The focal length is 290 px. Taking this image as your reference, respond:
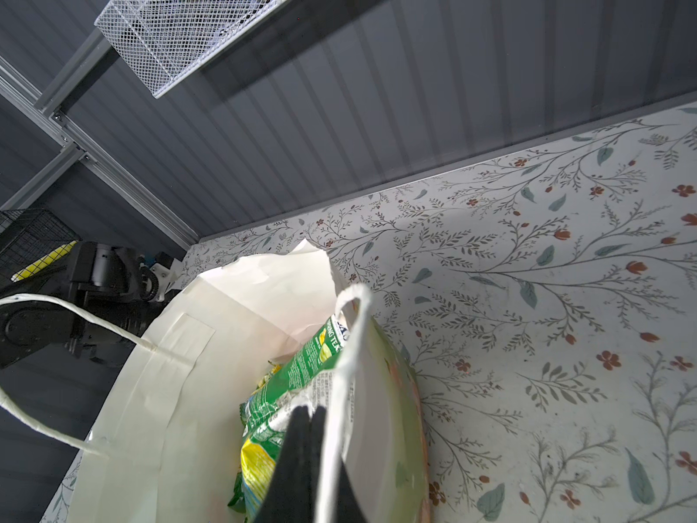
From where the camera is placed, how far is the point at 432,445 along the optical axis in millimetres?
335

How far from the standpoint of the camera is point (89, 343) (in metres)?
0.329

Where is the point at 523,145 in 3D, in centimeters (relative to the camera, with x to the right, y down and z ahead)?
(28.2, -17.9, 51.9)

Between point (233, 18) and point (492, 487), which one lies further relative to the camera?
point (233, 18)

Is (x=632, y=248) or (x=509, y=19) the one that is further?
(x=509, y=19)

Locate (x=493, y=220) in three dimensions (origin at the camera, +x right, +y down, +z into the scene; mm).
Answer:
(209, -58, 463)

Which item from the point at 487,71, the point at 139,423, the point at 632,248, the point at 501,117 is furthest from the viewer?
the point at 501,117

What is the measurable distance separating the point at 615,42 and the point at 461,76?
0.181 m

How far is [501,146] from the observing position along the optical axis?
0.560 meters

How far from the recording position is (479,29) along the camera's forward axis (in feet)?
1.409

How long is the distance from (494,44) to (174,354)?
0.552 metres

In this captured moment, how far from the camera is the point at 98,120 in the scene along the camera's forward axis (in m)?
0.615

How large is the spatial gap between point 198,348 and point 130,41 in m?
0.400

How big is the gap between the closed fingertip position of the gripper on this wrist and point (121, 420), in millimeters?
220

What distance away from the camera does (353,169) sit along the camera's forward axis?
63.9 centimetres

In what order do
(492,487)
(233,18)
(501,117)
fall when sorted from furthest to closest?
(501,117) > (233,18) > (492,487)

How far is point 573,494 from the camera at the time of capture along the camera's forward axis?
0.279 metres

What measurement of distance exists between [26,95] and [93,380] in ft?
2.074

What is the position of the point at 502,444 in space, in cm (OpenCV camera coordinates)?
(14.8, 16.8, 31.5)

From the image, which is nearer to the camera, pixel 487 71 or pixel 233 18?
pixel 233 18

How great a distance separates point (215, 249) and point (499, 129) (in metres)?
0.714

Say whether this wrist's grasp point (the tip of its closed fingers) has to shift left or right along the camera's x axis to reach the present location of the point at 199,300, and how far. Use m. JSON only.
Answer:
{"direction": "left", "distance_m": 0.123}

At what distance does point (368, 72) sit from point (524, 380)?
45.9cm

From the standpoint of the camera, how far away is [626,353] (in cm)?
31.9

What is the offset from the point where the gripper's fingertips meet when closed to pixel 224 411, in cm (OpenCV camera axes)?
(-11.1, 9.2, 18.7)

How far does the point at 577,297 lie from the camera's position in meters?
0.362

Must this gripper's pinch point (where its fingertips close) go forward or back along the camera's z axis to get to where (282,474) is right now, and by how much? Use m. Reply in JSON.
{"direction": "back", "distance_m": 0.029}
